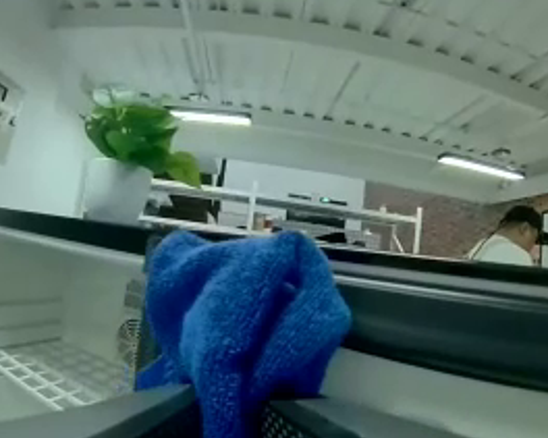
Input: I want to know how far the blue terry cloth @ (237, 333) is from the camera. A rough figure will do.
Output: From the lens, the blue terry cloth @ (237, 333) is about 0.1 metres away.
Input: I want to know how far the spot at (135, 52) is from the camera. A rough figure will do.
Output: From the lens, the spot at (135, 52) is about 2.6 metres away.
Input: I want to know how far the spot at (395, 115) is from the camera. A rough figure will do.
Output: From the lens, the spot at (395, 115) is about 3.4 metres away.
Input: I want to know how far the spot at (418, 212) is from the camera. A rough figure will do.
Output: From the lens, the spot at (418, 212) is about 3.8 metres away.
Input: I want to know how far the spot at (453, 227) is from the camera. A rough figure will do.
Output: From the lens, the spot at (453, 227) is about 4.0 metres away.
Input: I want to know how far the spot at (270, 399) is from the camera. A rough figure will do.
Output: From the lens, the spot at (270, 399) is about 0.1 metres away.
